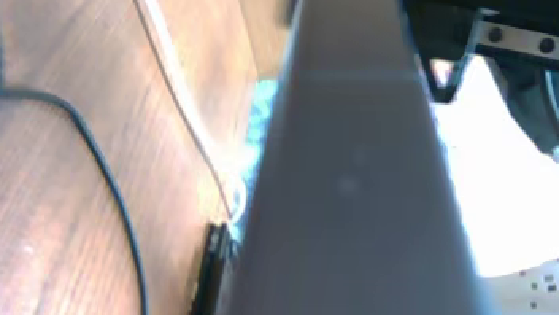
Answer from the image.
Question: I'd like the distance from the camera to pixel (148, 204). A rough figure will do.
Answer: Its depth is about 18 inches.

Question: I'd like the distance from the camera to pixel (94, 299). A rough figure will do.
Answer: Its depth is about 14 inches.

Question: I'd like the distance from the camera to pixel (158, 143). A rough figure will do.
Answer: Its depth is about 19 inches.

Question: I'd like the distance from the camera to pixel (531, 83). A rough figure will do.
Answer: Its depth is about 10 inches.

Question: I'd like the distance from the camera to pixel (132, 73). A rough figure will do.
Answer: Its depth is about 18 inches.

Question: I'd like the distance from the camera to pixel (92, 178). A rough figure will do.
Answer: Its depth is about 15 inches.

